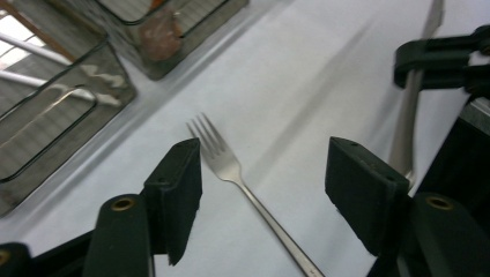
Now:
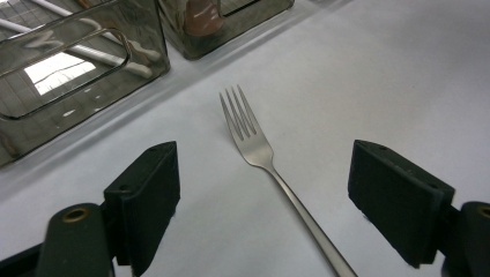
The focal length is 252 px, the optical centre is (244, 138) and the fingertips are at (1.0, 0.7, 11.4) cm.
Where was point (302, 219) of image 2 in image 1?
[267, 222]
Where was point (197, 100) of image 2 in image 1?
[168, 123]
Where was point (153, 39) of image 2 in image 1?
[114, 67]
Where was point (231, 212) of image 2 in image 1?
[211, 224]
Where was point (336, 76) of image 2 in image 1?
[294, 80]
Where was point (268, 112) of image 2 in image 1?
[234, 127]
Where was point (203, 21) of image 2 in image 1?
[162, 47]
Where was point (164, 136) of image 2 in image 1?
[144, 164]
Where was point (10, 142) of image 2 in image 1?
[9, 195]
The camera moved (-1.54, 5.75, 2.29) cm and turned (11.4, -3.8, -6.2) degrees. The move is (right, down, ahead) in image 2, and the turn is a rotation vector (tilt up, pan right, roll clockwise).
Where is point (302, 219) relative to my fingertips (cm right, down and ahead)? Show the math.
In image 1: (267, 222)
Lens distortion: small
Corrected for the turn = (267, 222) rotated by (-11.4, 3.8, 6.2) degrees = (274, 287)
Disparity in y = 287 - 219 = 68 px
Pixels from centre = 287 - 138 = 149 px
Depth = (focal length * move down - pixels from centre * move ahead) / disparity = (252 * 5.75 - 149 * 2.29) / 68 = (1449 - 341.21) / 68 = 1107.79 / 68 = 16.3 cm
Right of the camera = (x - centre x) * depth / focal length = (302 - 244) * 16.3 / 252 = 3.8 cm
Down from the camera = (y - centre y) * depth / focal length = (219 - 138) * 16.3 / 252 = 5.2 cm
From the fingertips = (right, down, depth) - fingertips = (3.8, 5.2, 16.3) - (1.0, 0.7, 11.4) = (2.8, 4.5, 4.9) cm
Between the fingers? no
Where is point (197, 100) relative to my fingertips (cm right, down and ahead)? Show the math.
In image 1: (168, 123)
Lens distortion: small
Corrected for the turn = (168, 123) rotated by (-11.4, 3.8, 6.2) degrees = (185, 166)
Disparity in y = 166 - 100 = 66 px
Pixels from centre = 166 - 138 = 28 px
Depth = (focal length * move down - pixels from centre * move ahead) / disparity = (252 * 5.75 - 28 * 2.29) / 66 = (1449 - 64.12) / 66 = 1384.88 / 66 = 21.0 cm
Right of the camera = (x - centre x) * depth / focal length = (197 - 244) * 21.0 / 252 = -3.9 cm
Down from the camera = (y - centre y) * depth / focal length = (100 - 138) * 21.0 / 252 = -3.2 cm
From the fingertips = (right, down, depth) - fingertips = (-3.9, -3.2, 21.0) - (1.0, 0.7, 11.4) = (-4.9, -3.9, 9.6) cm
Between the fingers? no
